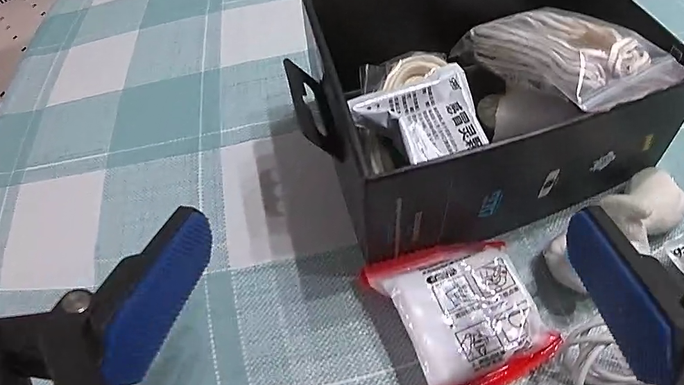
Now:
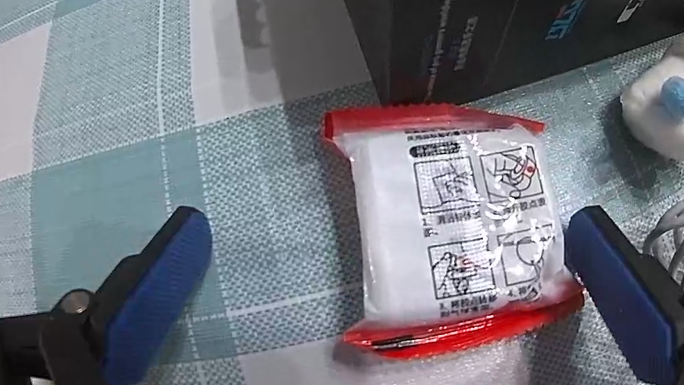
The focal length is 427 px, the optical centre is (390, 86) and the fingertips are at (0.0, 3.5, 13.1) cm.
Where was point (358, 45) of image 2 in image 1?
[350, 220]
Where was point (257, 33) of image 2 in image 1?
[275, 204]
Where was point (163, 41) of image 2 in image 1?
[202, 204]
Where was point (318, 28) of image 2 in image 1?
[320, 203]
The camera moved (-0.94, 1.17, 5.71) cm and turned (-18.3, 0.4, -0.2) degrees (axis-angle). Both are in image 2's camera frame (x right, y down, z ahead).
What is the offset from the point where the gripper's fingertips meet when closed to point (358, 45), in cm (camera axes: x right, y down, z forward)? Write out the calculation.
Same point in image 1: (350, 220)
Lens distortion: too large to triangulate
Depth ≈ 14.5 cm
Right of the camera = (x − centre x) × depth / focal length = (358 − 390) × 14.5 / 427 = -1.1 cm
Down from the camera = (y − centre y) × depth / focal length = (45 − 86) × 14.5 / 427 = -1.4 cm
From the fingertips = (right, down, depth) − fingertips = (-1.1, -1.4, 14.5) − (0.0, 3.5, 13.1) = (-1.1, -4.9, 1.4) cm
Between the fingers? no
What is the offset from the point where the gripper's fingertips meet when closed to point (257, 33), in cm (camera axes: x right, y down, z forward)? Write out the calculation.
Same point in image 1: (275, 204)
Lens distortion: too large to triangulate
Depth ≈ 14.7 cm
Right of the camera ≈ -4.8 cm
Down from the camera ≈ -1.9 cm
From the fingertips = (right, down, depth) − fingertips = (-4.8, -1.9, 14.7) − (0.0, 3.5, 13.1) = (-4.8, -5.4, 1.6) cm
Between the fingers? no
